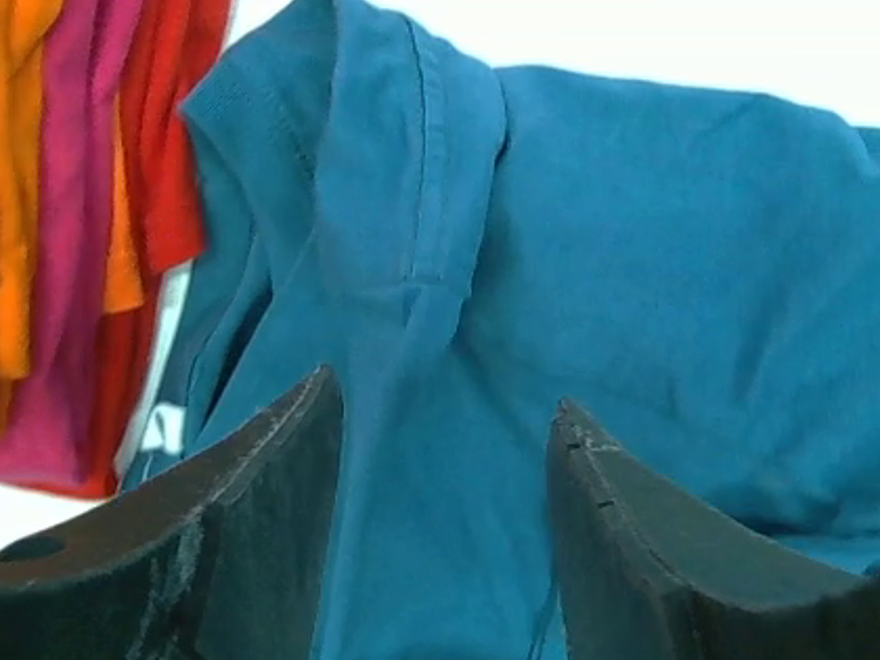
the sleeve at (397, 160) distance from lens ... 203 mm.
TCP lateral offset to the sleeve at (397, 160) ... Left by 10 mm.
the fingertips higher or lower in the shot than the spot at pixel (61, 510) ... Higher.
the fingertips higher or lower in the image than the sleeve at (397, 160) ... Lower.
